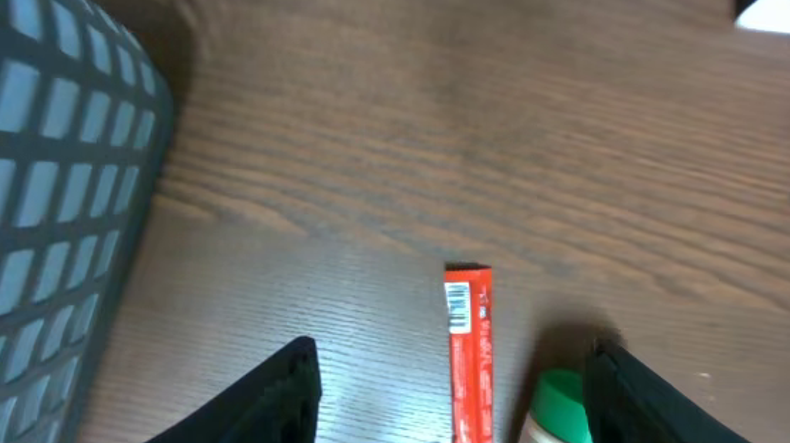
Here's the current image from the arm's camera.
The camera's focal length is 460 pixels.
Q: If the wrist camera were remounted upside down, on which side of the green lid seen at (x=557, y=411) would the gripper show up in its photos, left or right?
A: Right.
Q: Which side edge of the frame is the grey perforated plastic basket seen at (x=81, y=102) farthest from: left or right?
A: Right.
